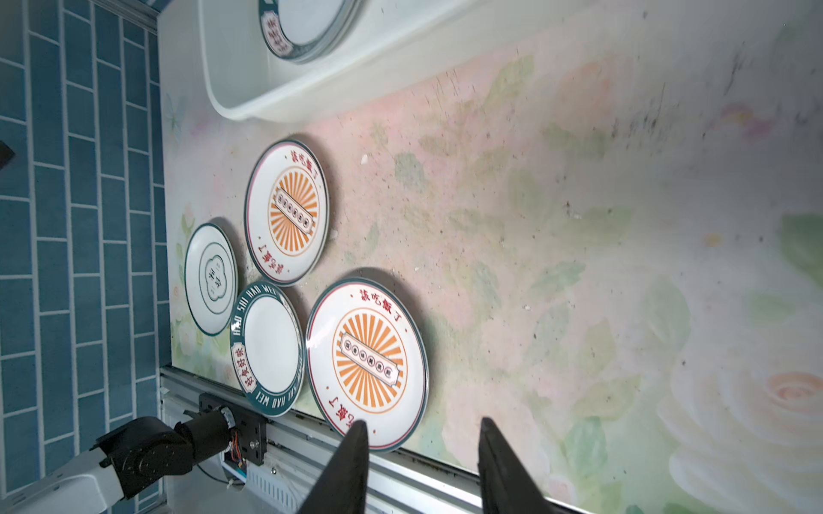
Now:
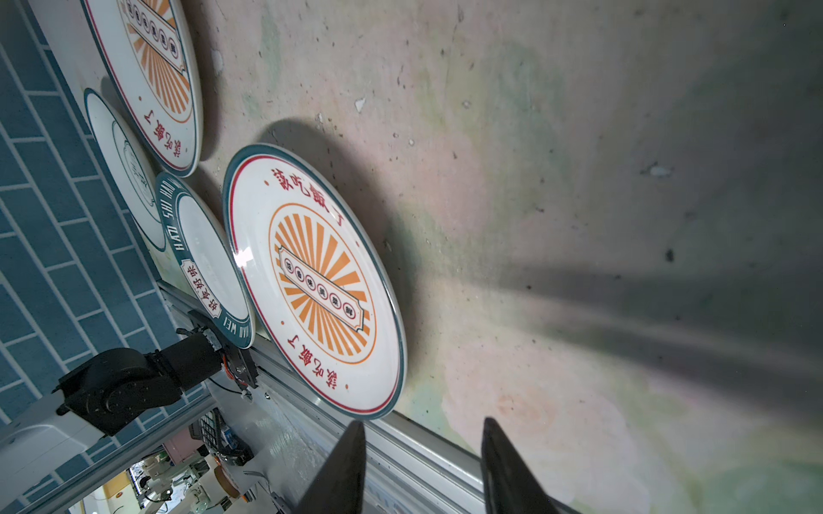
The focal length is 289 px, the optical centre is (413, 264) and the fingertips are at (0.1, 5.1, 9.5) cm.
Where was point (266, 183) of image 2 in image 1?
[351, 295]
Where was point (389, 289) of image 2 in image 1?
[424, 352]
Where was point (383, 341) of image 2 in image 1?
[411, 390]
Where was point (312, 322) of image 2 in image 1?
[354, 385]
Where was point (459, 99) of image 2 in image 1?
[461, 275]
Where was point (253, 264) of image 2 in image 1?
[317, 344]
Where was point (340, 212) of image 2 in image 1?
[401, 313]
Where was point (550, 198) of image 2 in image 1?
[495, 313]
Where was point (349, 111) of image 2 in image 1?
[410, 270]
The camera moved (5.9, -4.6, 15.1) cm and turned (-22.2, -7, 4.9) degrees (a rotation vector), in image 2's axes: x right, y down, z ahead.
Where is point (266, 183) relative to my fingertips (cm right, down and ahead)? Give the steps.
Same point in image 1: (351, 295)
Lens distortion: small
With the camera's turn undone = (351, 295) rotated by (22.2, 7, -4.9) degrees = (384, 185)
Disparity in x = 384 - 266 = 118 px
Pixels from centre = 384 - 413 = -29 px
Depth = (focal length * move right - pixels from centre * move ahead) / disparity = (289 * 5.9 - (-29) * 15.1) / 118 = (1705.1 - (-437.9)) / 118 = 2143 / 118 = 18.2 cm
Right of the camera ≈ -9.3 cm
Down from the camera ≈ -4.8 cm
From the fingertips = (right, down, depth) - fingertips = (-9.3, -4.8, 18.2) - (0.1, 5.1, 9.5) = (-9.4, -9.9, 8.7) cm
If I closed now, would that point be between the fingertips? no
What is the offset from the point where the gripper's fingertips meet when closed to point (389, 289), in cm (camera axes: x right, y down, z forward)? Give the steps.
Same point in image 1: (424, 352)
Lens distortion: small
With the camera's turn undone = (424, 352) rotated by (22.2, 7, -4.9) degrees = (462, 235)
Disparity in x = 462 - 389 = 73 px
Pixels from centre = 462 - 413 = 49 px
Depth = (focal length * move right - pixels from centre * move ahead) / disparity = (289 * 5.9 - 49 * 15.1) / 73 = (1705.1 - 739.9) / 73 = 965.2 / 73 = 13.2 cm
Right of the camera = (x - centre x) * depth / focal length = (389 - 413) * 13.2 / 289 = -1.1 cm
Down from the camera = (y - centre y) * depth / focal length = (289 - 264) * 13.2 / 289 = 1.1 cm
From the fingertips = (right, down, depth) - fingertips = (-1.1, 1.1, 13.2) - (0.1, 5.1, 9.5) = (-1.2, -4.0, 3.7) cm
If I closed now, would that point be between the fingertips? no
